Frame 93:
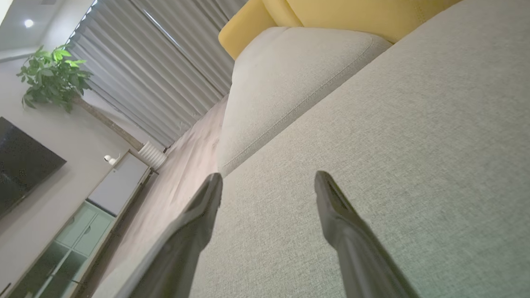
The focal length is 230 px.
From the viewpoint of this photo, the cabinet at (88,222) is 197 centimeters away.
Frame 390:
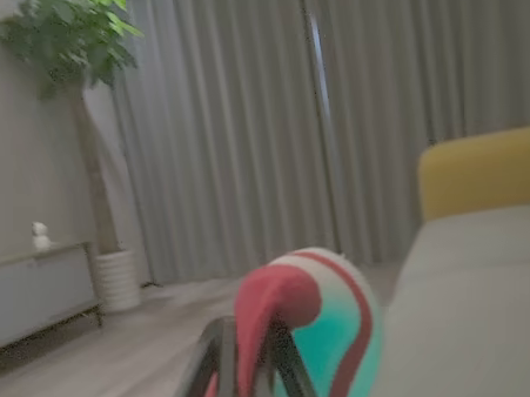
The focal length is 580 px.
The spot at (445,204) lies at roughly 270 centimeters from the camera.
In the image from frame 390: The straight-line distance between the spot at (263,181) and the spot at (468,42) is 144 centimeters.
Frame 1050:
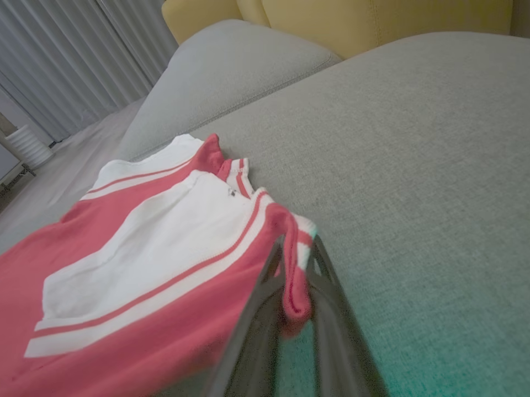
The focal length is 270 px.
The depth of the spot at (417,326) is 10 centimeters.
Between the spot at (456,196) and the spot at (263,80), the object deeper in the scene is the spot at (263,80).
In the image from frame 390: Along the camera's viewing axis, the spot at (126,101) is 417 centimeters out.
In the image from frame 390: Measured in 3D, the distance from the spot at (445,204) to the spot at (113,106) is 247 centimeters.
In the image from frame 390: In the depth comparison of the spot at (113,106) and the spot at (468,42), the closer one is the spot at (468,42).
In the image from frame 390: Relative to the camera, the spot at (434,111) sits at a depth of 352 centimeters.
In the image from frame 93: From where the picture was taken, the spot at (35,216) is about 193 centimeters away.
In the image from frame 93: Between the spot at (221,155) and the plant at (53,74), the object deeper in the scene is the plant at (53,74).
